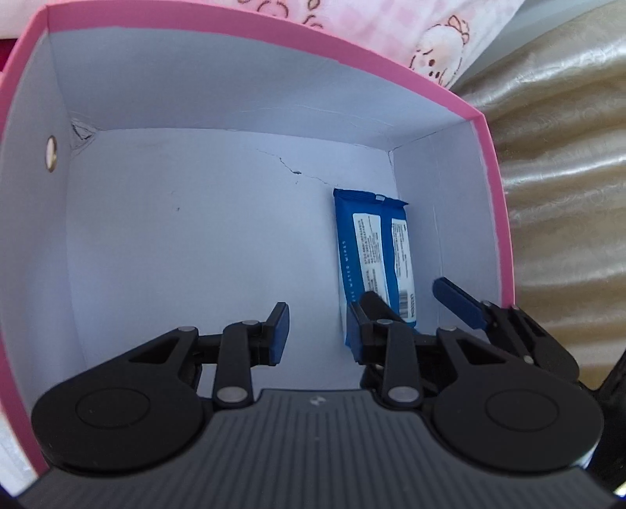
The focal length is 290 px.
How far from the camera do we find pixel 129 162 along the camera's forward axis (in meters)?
0.153

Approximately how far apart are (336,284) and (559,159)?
400mm

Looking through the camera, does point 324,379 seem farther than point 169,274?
Yes

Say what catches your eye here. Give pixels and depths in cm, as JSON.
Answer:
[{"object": "pink-rimmed box", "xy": [273, 42], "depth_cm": 10.5}]

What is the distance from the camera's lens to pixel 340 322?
228mm

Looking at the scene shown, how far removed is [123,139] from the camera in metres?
0.150

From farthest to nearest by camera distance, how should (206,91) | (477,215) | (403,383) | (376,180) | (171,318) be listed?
(376,180)
(477,215)
(171,318)
(206,91)
(403,383)

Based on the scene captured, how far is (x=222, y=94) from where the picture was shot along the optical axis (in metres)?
0.142

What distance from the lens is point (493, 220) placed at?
20.0 cm

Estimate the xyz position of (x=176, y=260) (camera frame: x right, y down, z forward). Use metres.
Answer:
(-0.086, 0.012, 0.166)

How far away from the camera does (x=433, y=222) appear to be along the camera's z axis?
249mm

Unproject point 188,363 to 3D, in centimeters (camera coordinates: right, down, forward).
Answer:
(-3.8, 3.6, 7.6)

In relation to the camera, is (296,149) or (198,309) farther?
(296,149)

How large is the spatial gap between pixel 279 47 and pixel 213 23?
0.113 ft

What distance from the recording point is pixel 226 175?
0.190 metres

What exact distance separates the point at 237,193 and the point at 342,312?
0.397ft

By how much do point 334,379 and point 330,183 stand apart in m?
0.160

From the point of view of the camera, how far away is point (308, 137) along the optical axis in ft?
0.746
